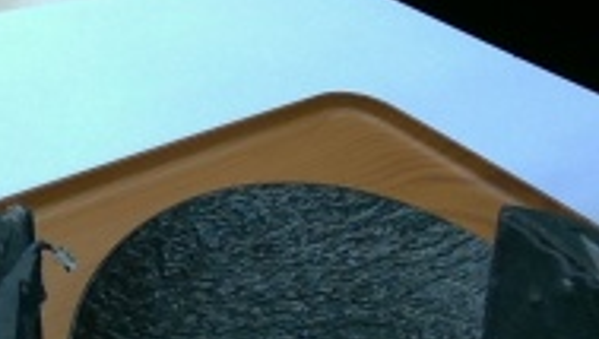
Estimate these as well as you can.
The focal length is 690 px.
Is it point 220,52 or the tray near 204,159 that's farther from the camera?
Point 220,52
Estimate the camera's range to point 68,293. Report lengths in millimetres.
287 millimetres
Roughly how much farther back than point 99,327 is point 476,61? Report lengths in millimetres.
346 millimetres
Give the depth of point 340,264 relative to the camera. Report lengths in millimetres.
313 millimetres
